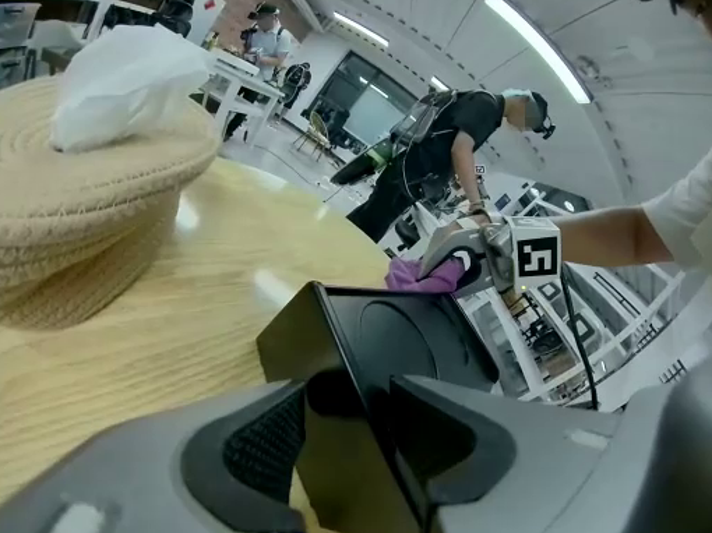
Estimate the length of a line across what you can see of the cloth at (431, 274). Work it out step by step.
Physical size ≈ 10.9 cm
Edge pixels: (387, 274), (462, 274)
Size in pixels = 462 - 387 = 75 px
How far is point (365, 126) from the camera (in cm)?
478.5
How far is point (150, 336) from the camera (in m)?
0.098
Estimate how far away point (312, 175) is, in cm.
295.5
